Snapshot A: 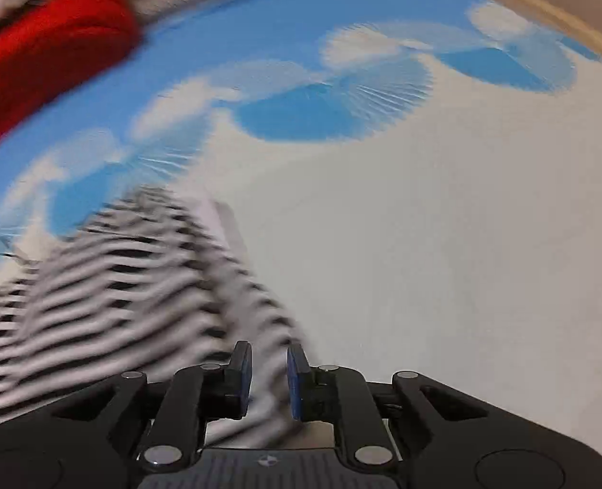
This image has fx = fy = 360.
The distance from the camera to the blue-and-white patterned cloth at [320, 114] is 40.3 centimetres.
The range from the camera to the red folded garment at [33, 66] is 61.5 centimetres.
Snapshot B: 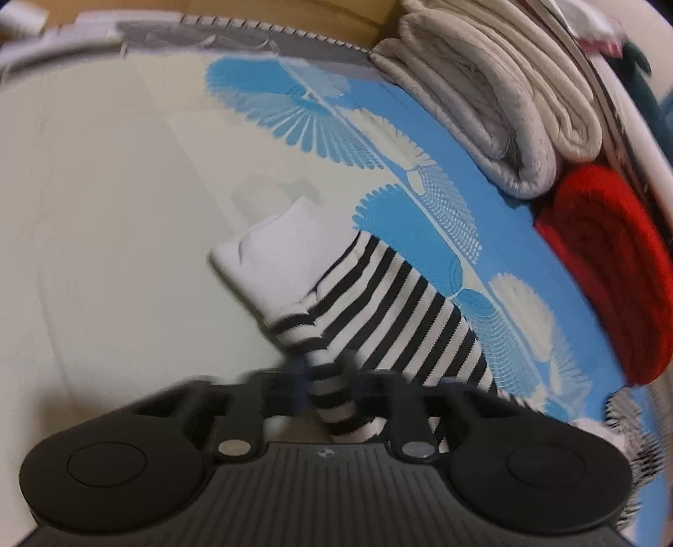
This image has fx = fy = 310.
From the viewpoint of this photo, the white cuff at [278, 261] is 20.8 centimetres away.
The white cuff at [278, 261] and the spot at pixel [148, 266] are 8.6 centimetres apart.
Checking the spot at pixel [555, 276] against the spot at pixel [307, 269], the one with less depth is the spot at pixel [307, 269].
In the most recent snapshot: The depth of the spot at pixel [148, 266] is 17.1 centimetres.
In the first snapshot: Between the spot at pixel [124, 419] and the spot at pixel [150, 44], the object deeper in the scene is the spot at pixel [150, 44].
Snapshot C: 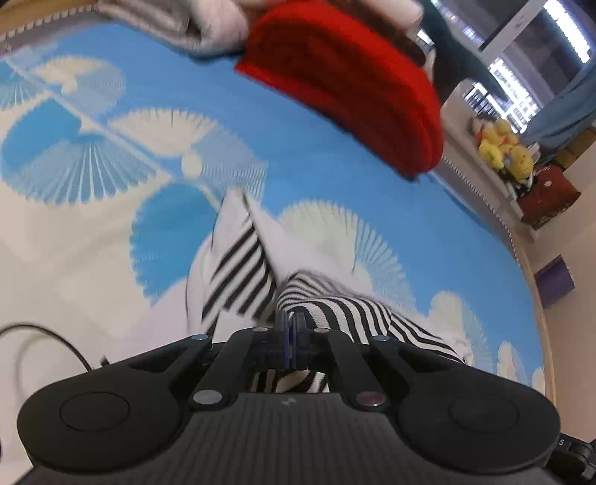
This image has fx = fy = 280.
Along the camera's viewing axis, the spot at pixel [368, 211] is 49.9 centimetres out.
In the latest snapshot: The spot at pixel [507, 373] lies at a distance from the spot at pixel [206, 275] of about 70.0 centimetres.
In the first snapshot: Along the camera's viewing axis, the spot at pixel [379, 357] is 22.2 centimetres out.
